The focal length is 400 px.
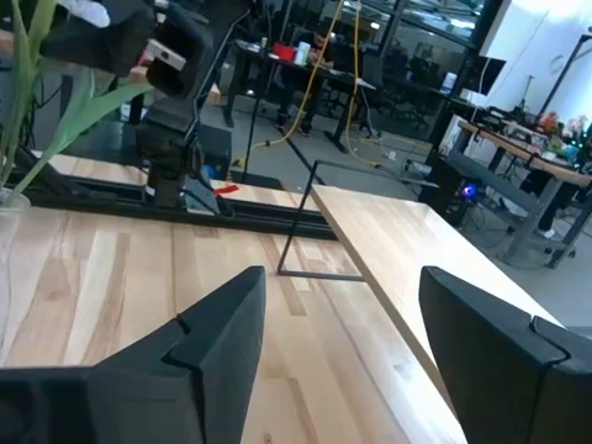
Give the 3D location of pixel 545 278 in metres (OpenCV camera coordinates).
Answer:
(1.822, 0.409, 2.824)

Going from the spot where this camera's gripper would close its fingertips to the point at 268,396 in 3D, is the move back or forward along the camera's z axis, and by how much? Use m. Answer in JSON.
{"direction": "forward", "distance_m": 0.284}

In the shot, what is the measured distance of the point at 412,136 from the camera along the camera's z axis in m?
4.558

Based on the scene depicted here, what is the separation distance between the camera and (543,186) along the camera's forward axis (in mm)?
2968

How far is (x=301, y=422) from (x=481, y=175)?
3.279m

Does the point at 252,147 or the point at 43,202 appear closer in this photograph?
the point at 43,202

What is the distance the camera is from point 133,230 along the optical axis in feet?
1.866

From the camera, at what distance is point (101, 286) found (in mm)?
456

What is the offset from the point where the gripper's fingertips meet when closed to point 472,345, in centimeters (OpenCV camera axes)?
(1.9, 0.7, -3.2)

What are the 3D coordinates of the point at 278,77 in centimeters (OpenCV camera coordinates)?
(-17.4, -144.8, 399.8)

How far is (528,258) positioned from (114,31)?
340.4 cm

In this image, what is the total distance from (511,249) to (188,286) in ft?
9.938

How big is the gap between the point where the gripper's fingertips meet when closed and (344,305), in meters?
0.467

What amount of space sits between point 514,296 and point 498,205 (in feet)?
10.547

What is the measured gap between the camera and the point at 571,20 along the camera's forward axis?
13.081 feet

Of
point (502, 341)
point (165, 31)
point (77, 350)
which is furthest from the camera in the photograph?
point (77, 350)

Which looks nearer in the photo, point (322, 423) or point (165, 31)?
point (165, 31)

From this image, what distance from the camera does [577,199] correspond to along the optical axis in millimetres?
2989

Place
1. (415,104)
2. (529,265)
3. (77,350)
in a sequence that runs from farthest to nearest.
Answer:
1. (415,104)
2. (529,265)
3. (77,350)

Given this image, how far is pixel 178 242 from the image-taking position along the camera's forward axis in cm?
57.7

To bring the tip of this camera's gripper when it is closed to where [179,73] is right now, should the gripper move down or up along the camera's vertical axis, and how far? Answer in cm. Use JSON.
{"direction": "up", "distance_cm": 14.3}

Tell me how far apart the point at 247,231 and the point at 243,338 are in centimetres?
58.1

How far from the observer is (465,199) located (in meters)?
3.262

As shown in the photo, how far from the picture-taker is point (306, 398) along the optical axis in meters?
0.404

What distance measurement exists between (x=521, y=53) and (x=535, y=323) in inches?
203.84

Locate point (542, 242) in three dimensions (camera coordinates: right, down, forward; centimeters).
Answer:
(192.0, 15.8, 302.1)

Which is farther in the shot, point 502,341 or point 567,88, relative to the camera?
point 567,88
